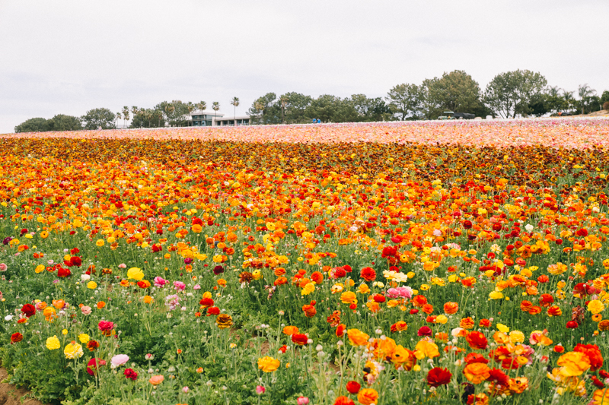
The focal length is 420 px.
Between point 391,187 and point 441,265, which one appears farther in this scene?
point 391,187

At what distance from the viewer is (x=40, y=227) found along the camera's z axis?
634 centimetres

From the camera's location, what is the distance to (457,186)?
7.32m

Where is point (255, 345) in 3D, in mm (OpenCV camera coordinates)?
(-399, 1163, 3422)

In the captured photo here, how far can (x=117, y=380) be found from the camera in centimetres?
281

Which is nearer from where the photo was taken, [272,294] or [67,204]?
[272,294]

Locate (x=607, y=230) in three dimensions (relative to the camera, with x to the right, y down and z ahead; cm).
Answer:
(286, 27, 397)

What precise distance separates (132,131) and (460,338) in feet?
116

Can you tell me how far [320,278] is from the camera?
3.00 metres

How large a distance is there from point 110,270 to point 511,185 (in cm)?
715

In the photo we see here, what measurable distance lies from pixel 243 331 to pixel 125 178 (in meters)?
5.04

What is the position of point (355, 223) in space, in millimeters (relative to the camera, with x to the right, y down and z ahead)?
(592, 246, 4852)

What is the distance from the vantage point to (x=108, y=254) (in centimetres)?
523

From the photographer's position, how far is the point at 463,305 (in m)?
3.73

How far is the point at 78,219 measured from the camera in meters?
4.81

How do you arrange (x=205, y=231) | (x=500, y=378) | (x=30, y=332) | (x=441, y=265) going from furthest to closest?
(x=205, y=231)
(x=441, y=265)
(x=30, y=332)
(x=500, y=378)

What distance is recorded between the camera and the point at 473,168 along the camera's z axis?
31.9 feet

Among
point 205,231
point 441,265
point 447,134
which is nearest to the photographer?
point 441,265

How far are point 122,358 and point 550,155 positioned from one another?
35.3ft

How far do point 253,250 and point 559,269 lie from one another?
2912mm

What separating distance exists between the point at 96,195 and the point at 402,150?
28.3 ft

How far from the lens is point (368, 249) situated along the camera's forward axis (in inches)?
188

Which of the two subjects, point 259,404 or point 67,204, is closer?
point 259,404
